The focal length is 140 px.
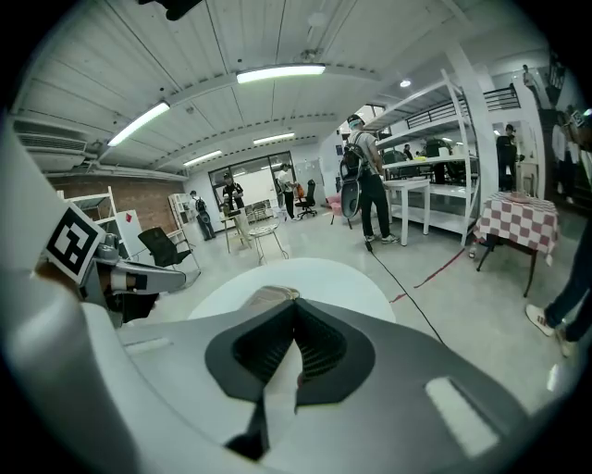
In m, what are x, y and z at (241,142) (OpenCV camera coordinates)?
(-1.679, -2.700, 3.728)

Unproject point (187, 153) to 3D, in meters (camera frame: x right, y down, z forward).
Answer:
(-2.916, -2.052, 2.894)

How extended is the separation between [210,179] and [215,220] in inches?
60.94

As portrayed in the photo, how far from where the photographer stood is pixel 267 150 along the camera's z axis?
4576 millimetres

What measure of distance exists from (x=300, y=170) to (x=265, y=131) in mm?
1792

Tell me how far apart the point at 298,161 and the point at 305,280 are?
5199mm

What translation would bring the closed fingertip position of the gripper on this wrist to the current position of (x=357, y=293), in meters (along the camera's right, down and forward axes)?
(0.151, 0.096, 0.194)

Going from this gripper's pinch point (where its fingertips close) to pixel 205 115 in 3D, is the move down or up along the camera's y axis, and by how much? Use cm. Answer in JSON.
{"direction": "up", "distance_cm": 231.9}

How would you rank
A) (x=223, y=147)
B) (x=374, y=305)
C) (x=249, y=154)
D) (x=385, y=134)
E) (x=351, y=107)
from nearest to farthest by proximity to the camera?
(x=374, y=305) < (x=351, y=107) < (x=223, y=147) < (x=249, y=154) < (x=385, y=134)

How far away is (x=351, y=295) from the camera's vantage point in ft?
0.977

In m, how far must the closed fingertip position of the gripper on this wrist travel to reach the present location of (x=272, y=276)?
0.367

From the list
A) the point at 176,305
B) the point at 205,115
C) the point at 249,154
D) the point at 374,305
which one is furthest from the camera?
the point at 249,154

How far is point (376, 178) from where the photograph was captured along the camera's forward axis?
1437 mm

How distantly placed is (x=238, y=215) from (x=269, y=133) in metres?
2.882

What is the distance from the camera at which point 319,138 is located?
185.00 inches

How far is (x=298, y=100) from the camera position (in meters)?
2.403

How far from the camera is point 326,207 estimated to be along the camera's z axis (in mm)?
4704

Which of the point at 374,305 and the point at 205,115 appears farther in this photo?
the point at 205,115

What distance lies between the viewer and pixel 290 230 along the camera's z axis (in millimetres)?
3185

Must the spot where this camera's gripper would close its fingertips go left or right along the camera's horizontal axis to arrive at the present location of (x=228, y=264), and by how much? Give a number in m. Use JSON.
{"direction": "left", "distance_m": 1.185}

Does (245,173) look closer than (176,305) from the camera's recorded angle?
No

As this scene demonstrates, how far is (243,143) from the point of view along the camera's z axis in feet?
12.803

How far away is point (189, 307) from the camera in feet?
4.267

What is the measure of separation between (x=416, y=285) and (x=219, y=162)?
5885 millimetres

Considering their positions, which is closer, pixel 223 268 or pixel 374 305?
pixel 374 305

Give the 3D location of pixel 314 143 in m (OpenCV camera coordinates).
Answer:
(0.686, -3.228, 4.749)

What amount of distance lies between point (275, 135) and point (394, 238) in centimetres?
379.4
